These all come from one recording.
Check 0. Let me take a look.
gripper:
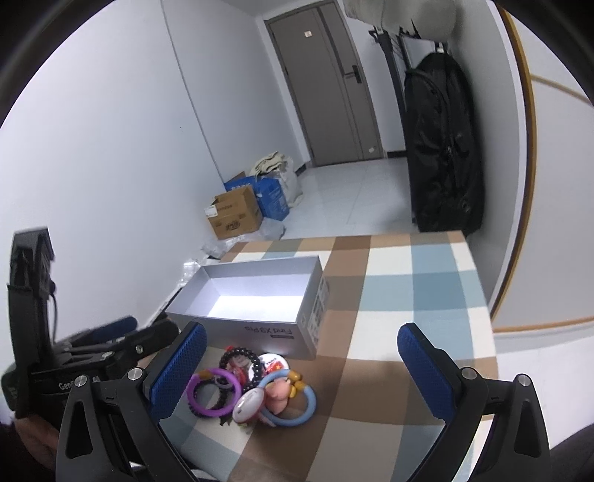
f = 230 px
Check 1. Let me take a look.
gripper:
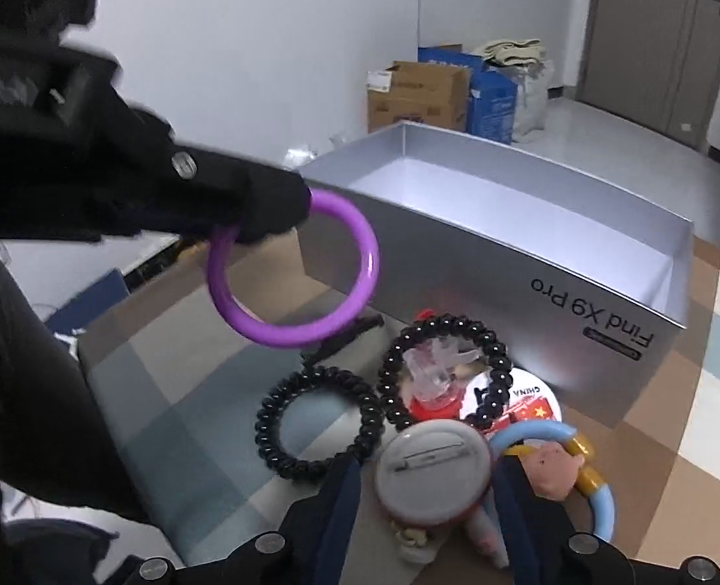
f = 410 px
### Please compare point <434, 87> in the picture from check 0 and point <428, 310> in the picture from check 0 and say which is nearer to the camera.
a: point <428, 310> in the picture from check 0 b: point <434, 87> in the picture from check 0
a

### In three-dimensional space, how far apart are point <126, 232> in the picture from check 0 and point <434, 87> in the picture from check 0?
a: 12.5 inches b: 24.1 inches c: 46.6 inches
c

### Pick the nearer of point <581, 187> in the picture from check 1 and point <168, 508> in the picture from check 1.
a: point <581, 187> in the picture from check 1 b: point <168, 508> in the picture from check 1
b

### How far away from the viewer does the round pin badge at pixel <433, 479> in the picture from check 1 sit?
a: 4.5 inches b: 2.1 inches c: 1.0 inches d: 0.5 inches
a

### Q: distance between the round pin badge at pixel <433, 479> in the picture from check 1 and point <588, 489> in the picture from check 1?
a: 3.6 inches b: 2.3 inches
b

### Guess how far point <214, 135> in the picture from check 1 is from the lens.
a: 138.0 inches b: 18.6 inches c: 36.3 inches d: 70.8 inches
c

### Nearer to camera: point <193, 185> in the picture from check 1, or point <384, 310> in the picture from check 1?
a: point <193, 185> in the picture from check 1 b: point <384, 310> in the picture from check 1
a

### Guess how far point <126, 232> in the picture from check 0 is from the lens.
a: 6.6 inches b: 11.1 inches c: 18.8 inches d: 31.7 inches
d

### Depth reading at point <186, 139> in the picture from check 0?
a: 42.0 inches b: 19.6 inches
a

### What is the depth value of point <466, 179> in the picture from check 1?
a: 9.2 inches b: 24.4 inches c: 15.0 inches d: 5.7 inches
a

